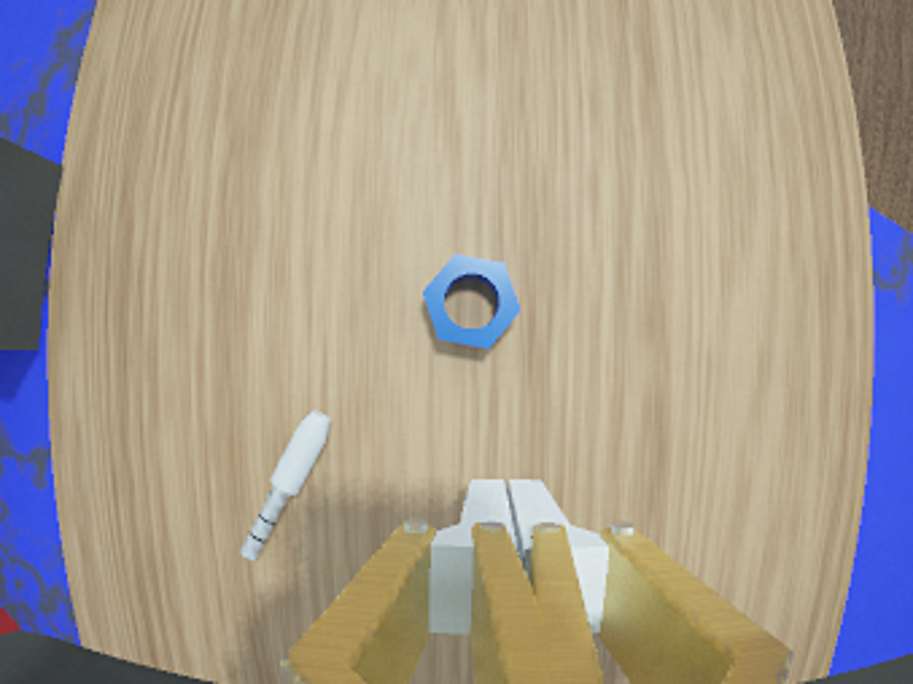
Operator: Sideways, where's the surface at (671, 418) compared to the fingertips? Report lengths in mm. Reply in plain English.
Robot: The side-to-side move that centers the gripper on the surface at (671, 418) is 58 mm right.
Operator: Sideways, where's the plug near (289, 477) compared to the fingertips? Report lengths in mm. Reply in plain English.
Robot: The side-to-side move that centers the gripper on the plug near (289, 477) is 66 mm left.
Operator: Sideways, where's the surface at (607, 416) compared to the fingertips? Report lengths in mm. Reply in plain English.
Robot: The side-to-side move that centers the gripper on the surface at (607, 416) is 35 mm right.
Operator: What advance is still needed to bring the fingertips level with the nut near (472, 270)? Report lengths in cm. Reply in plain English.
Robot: Along the gripper's pointing direction, the nut near (472, 270) lies ahead of the fingertips by 1.0 cm.
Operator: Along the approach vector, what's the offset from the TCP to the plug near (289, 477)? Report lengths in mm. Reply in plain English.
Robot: To be level with the plug near (289, 477), the gripper must still advance 11 mm.
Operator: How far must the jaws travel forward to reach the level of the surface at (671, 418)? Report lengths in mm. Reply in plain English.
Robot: The approach depth from the fingertips to the surface at (671, 418) is about 26 mm.
